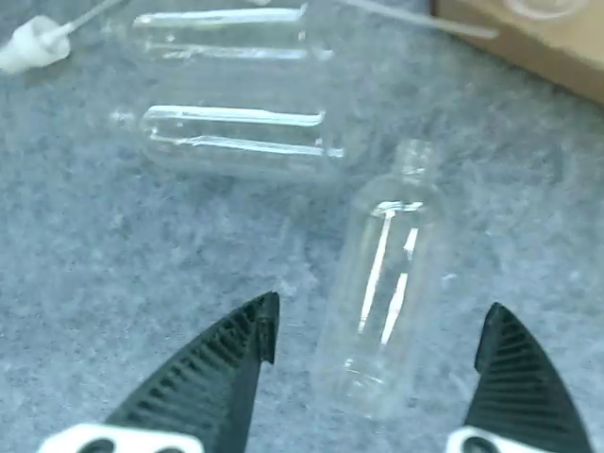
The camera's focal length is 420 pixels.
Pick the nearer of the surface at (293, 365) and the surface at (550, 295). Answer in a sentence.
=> Between the surface at (293, 365) and the surface at (550, 295), the one more in the foreground is the surface at (550, 295).
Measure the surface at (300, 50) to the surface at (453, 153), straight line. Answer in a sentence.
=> The surface at (300, 50) and the surface at (453, 153) are 3 inches apart.
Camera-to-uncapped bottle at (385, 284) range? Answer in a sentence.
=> From where the picture was taken, the uncapped bottle at (385, 284) is about 8 inches away.
